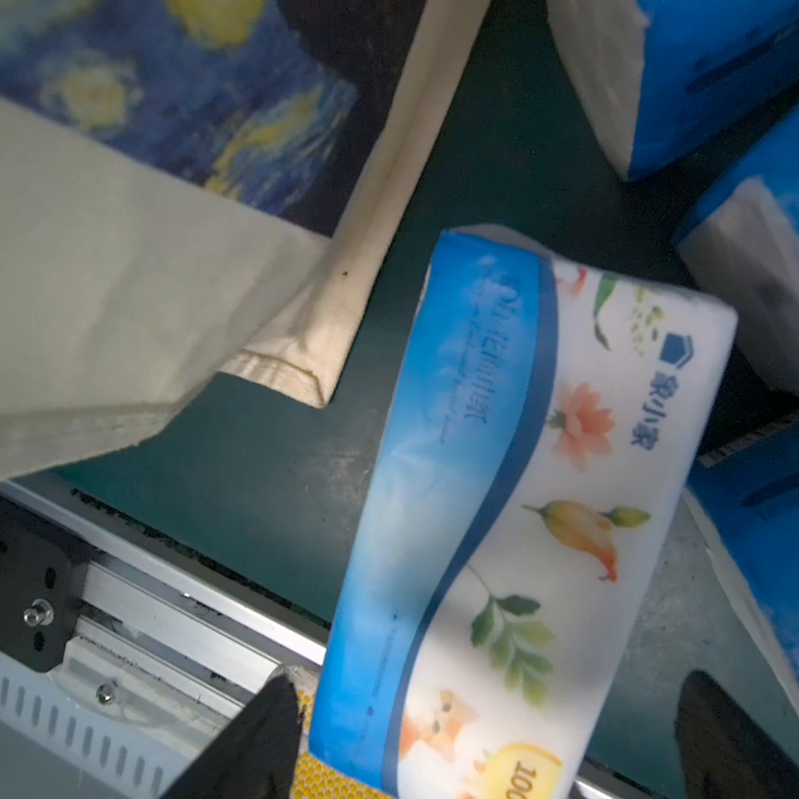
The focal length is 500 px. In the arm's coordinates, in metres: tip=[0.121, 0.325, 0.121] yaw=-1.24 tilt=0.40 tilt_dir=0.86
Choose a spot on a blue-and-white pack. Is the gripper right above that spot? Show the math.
Blue-and-white pack: at (672, 66)
Where the gripper would land: (495, 657)
Gap right in the picture: about 0.035 m
Gap up in the picture: about 0.124 m
Picture right, in the arm's axes = (cos(yaw), sin(yaw)) = (cos(-1.24), sin(-1.24)) = (0.325, -0.946)
Picture up, in the arm's axes = (-sin(yaw), cos(yaw)) = (0.946, 0.325)
Move = gap right * picture right + gap up * picture up = 0.035 * (0.325, -0.946) + 0.124 * (0.946, 0.325) = (0.129, 0.007) m
Target = tip + move = (0.121, 0.325) + (0.129, 0.007) = (0.250, 0.332) m
Distance to move = sqrt(0.129^2 + 0.007^2) = 0.129 m
Lined up (within 0.02 m)? 0.129 >= 0.02, so no
